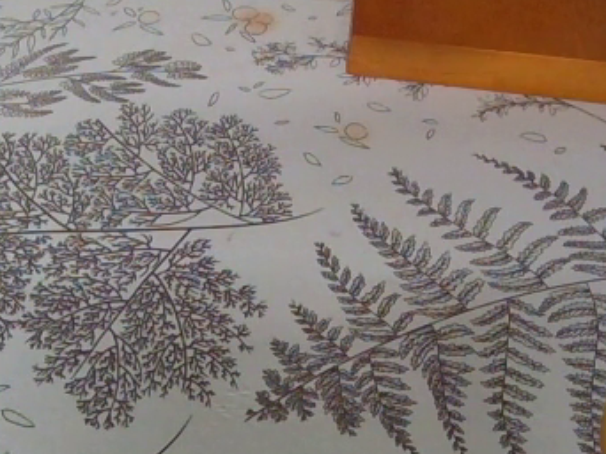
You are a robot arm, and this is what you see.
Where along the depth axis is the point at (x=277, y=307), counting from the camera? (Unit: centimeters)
19.0 cm
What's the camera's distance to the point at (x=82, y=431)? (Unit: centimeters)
16.7 cm
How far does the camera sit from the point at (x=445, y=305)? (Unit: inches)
7.7 in
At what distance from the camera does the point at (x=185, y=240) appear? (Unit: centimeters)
20.1 cm
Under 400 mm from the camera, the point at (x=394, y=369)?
Yes
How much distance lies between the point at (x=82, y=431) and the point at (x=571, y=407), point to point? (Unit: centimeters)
12.0 cm
